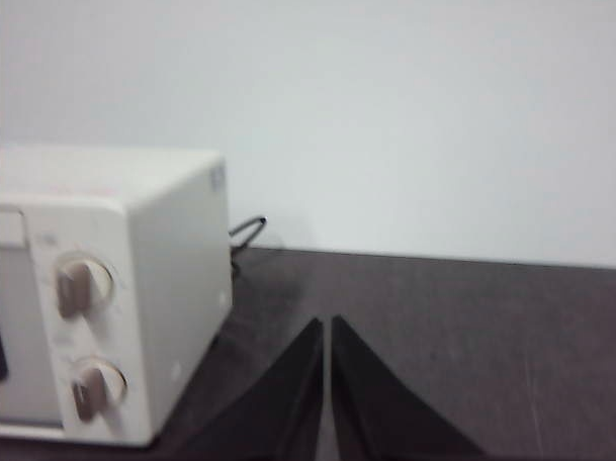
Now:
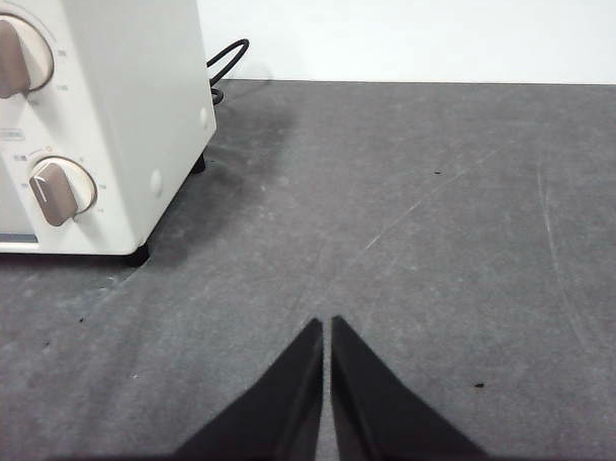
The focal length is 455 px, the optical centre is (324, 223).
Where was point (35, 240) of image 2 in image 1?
[61, 427]
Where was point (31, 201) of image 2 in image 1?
[67, 396]
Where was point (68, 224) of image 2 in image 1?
[95, 419]
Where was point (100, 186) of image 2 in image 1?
[130, 385]
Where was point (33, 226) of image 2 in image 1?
[62, 415]
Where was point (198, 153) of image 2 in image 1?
[213, 333]
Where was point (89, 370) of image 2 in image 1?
out of view
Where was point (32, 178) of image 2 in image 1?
[76, 383]
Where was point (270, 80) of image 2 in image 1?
[282, 249]
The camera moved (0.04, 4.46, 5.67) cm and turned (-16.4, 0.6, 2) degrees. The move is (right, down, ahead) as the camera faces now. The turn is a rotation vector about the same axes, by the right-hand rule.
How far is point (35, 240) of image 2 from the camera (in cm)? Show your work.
Same point in image 1: (61, 427)
Lens distortion: small
With the camera's turn undone = (61, 427) rotated by (16.4, -0.6, -2) degrees = (81, 294)
Shift in y = 294 - 240 = 54 px
Pixels from centre = 294 - 223 = 71 px
Depth = (focal length * move down - pixels from centre * move ahead) / shift = (455 * 4.46 - 71 * 5.67) / 54 = (2029.3 - 402.57) / 54 = 1626.73 / 54 = 30.1 cm
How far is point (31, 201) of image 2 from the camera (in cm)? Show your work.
Same point in image 1: (67, 396)
Lens distortion: small
With the camera's turn undone = (67, 396) rotated by (16.4, -0.6, -2) degrees = (81, 267)
Shift in y = 267 - 201 = 66 px
Pixels from centre = 267 - 223 = 44 px
Depth = (focal length * move down - pixels from centre * move ahead) / shift = (455 * 4.46 - 44 * 5.67) / 66 = (2029.3 - 249.48) / 66 = 1779.82 / 66 = 27.0 cm
